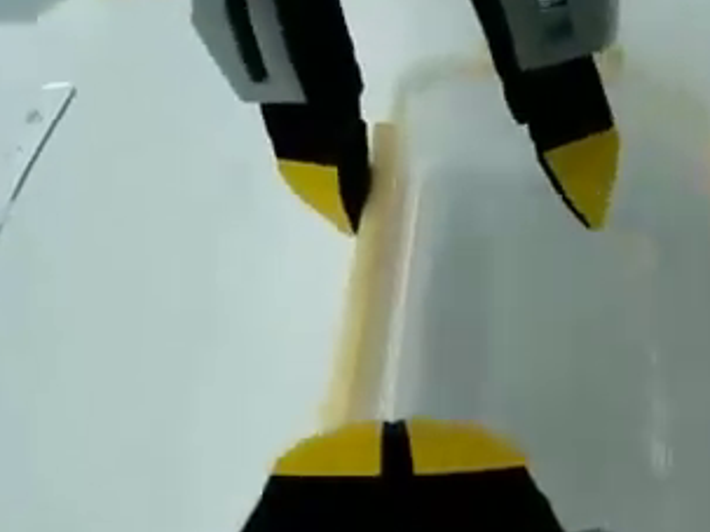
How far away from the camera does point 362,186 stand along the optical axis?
0.511 ft

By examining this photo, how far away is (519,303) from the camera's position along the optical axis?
206 mm

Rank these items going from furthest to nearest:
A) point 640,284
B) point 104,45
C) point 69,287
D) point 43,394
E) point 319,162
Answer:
point 104,45 → point 69,287 → point 43,394 → point 640,284 → point 319,162

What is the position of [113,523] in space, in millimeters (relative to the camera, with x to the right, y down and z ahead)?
(-113, 125, 191)

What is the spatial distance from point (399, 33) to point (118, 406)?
0.277m

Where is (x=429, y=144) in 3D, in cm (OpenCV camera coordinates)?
(3.9, -6.4, 25.2)

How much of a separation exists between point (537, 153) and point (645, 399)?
5.03 inches

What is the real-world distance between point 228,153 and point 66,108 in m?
0.179

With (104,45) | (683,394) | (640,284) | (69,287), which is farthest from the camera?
(104,45)

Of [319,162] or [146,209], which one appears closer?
[319,162]

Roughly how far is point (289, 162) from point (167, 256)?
0.136 meters

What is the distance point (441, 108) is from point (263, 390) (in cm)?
17.5

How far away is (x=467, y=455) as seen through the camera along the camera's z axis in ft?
0.287

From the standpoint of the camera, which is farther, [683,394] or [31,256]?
[31,256]

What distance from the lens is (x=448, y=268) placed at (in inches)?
8.66

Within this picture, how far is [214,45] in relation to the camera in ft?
0.378

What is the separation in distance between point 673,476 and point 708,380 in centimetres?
4.5

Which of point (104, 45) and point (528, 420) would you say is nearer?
point (528, 420)

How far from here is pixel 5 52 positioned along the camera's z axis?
0.422m

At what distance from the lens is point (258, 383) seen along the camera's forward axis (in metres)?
0.212

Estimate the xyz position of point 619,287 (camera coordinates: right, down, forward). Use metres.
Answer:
(0.117, 0.013, 0.199)

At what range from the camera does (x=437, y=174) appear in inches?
9.58

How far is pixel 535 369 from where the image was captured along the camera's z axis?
7.57 inches
